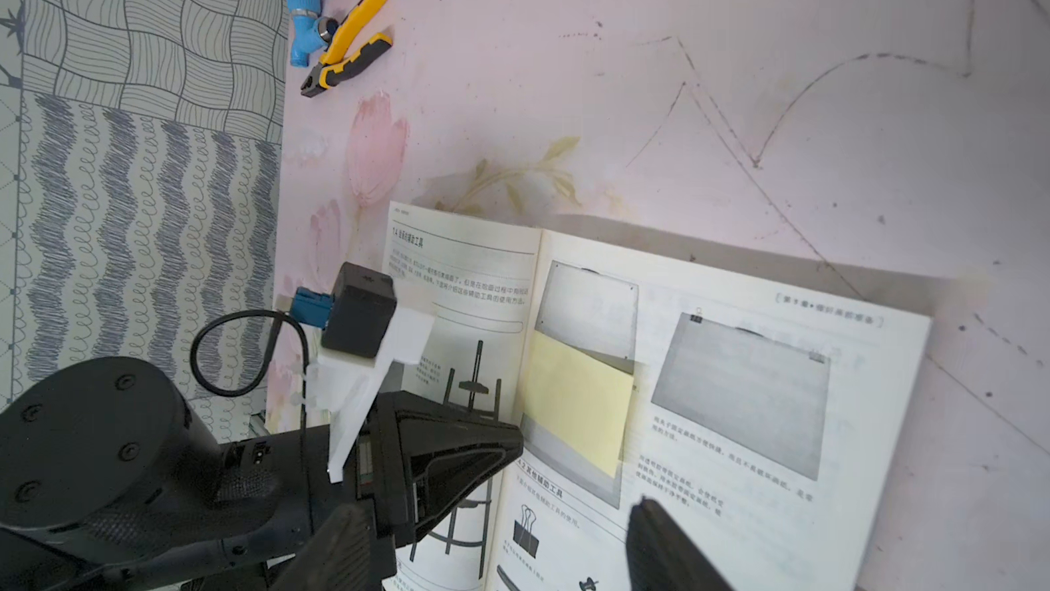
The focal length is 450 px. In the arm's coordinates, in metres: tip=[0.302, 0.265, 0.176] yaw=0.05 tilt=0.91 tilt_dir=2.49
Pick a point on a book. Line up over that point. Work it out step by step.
Book: at (704, 389)
Going straight down, the gripper lands at: (733, 409)
Offset right in the picture: about -0.012 m
Offset up in the picture: about 0.008 m
Picture right, in the arm's axes = (cos(yaw), sin(yaw)) = (cos(0.05), sin(0.05)) = (0.999, 0.050)
Picture up, in the arm's axes = (-sin(yaw), cos(yaw)) = (-0.050, 0.999)
Move = offset right * picture right + offset up * picture up = -0.012 * (0.999, 0.050) + 0.008 * (-0.050, 0.999) = (-0.012, 0.007) m
New position = tip + move = (0.302, 0.265) + (-0.012, 0.007) = (0.290, 0.272) m
Length of the move = sqrt((-0.012)^2 + 0.007^2) = 0.014 m
Lined up to begin with (within 0.02 m)? 0.014 < 0.02, so yes
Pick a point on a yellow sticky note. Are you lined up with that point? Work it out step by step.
Yellow sticky note: at (575, 394)
Going straight down, the gripper lands at: (733, 409)
Offset right in the picture: about -0.082 m
Offset up in the picture: about -0.003 m
Picture right, in the arm's axes = (cos(yaw), sin(yaw)) = (cos(0.05), sin(0.05)) = (0.999, 0.050)
Picture up, in the arm's axes = (-sin(yaw), cos(yaw)) = (-0.050, 0.999)
Move = offset right * picture right + offset up * picture up = -0.082 * (0.999, 0.050) + (-0.003) * (-0.050, 0.999) = (-0.082, -0.007) m
New position = tip + move = (0.302, 0.265) + (-0.082, -0.007) = (0.220, 0.258) m
Length of the move = sqrt((-0.082)^2 + (-0.007)^2) = 0.082 m
Lined up (within 0.02 m)? 0.082 >= 0.02, so no
